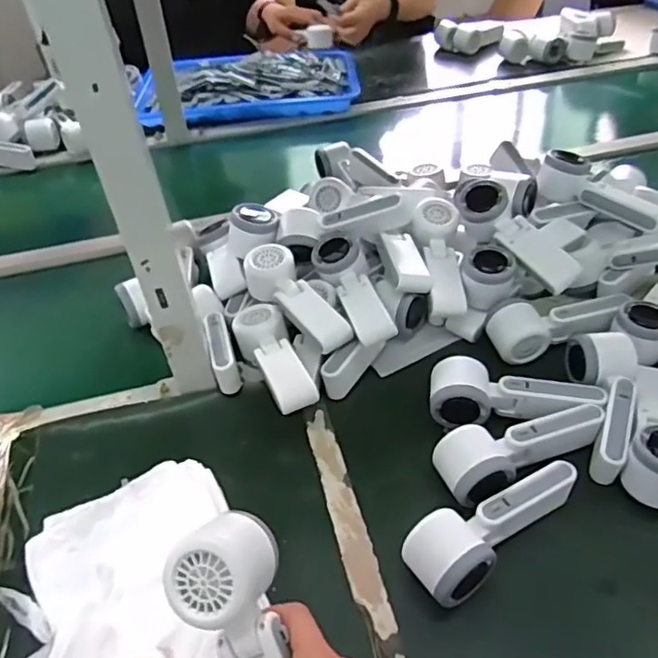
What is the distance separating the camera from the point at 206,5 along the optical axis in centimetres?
156.2

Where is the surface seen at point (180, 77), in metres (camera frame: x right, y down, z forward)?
(-0.307, -0.519, 1.227)

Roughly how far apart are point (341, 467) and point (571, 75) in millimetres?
1133

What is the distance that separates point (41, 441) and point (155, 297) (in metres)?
0.197

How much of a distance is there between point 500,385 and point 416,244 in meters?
0.213

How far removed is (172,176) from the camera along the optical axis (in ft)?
4.095

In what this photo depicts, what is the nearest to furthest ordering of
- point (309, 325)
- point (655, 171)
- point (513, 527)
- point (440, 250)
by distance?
point (513, 527)
point (309, 325)
point (440, 250)
point (655, 171)

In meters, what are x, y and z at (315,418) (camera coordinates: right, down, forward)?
(-0.014, 0.093, 0.610)

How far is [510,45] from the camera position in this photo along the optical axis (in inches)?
52.21

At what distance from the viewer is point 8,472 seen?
577mm

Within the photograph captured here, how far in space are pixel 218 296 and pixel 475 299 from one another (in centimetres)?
30.2

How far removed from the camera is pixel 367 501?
53.5 cm

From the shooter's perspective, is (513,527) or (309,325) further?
(309,325)

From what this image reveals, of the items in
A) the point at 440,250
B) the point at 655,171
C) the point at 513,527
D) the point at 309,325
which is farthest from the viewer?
the point at 655,171

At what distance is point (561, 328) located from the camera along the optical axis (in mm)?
648

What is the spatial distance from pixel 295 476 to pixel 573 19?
1.386 meters

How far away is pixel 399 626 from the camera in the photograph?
1.502 ft

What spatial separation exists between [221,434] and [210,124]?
76.8cm

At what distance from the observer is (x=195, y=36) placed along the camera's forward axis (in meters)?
1.571

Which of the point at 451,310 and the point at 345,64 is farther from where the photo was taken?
the point at 345,64

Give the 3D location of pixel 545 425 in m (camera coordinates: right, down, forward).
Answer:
(0.199, 0.089, 0.535)

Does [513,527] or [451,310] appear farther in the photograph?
[451,310]

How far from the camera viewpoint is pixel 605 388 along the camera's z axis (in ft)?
1.876
